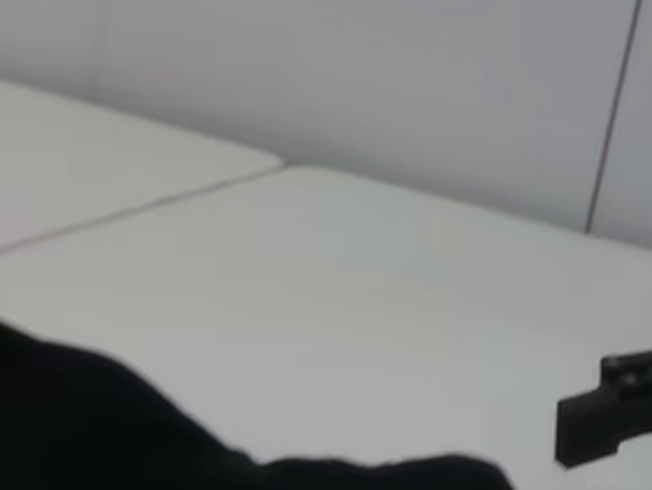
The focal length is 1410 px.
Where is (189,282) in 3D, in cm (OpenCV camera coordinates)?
(-6.3, 1.7, 65.3)

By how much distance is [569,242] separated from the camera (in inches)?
32.67

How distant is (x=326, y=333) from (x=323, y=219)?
18.9cm

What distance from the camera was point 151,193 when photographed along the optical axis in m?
0.787

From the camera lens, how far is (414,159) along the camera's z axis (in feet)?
2.954

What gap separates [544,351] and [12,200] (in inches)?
11.20

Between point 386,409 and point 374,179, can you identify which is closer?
point 386,409

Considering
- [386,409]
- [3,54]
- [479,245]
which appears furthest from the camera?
[3,54]

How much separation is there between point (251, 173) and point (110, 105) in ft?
0.545

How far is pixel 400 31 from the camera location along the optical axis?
34.97 inches

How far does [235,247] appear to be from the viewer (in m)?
0.717

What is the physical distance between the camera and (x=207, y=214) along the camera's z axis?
76.7 cm

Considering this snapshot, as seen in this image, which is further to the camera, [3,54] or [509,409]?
[3,54]

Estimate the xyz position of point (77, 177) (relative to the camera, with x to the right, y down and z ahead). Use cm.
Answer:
(-14.0, -3.8, 79.4)

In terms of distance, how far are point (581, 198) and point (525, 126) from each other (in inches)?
2.17

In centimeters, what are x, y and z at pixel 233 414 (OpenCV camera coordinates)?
(-3.4, 6.2, 51.4)

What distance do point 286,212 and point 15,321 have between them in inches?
10.05

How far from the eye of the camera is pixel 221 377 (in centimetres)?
54.7

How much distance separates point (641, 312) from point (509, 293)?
6.7 centimetres

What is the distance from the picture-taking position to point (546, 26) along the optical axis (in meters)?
0.849

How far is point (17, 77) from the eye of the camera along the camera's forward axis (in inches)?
39.95

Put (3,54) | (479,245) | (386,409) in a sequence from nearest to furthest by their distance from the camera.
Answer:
1. (386,409)
2. (479,245)
3. (3,54)
